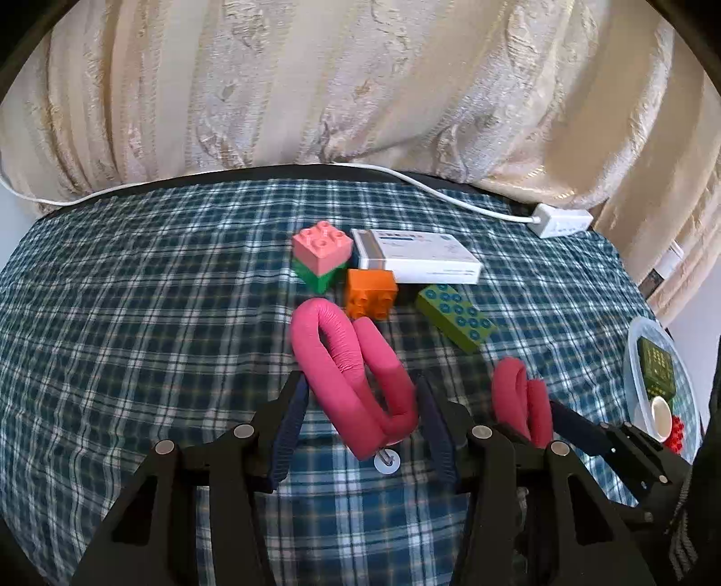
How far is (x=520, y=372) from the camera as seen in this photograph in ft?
0.497

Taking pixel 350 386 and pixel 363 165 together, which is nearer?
pixel 350 386

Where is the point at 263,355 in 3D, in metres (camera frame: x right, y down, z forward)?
(-0.063, 0.032, 0.170)

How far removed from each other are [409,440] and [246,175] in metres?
0.357

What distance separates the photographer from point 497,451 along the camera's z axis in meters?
0.065

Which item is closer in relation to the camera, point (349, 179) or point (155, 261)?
point (155, 261)

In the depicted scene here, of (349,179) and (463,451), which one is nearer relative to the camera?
(463,451)

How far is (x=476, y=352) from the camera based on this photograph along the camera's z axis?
195 mm

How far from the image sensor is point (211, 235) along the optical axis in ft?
0.780

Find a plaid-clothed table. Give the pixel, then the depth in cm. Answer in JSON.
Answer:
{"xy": [135, 293], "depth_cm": 18.2}

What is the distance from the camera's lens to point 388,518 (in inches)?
4.60

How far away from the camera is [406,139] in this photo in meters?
0.310

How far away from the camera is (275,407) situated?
0.090m

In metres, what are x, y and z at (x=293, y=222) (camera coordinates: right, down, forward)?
(-0.067, -0.082, 0.260)

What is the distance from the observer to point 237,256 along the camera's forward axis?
0.733ft

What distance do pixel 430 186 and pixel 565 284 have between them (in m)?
0.222

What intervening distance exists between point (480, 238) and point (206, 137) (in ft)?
1.230

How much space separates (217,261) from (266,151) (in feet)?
0.655
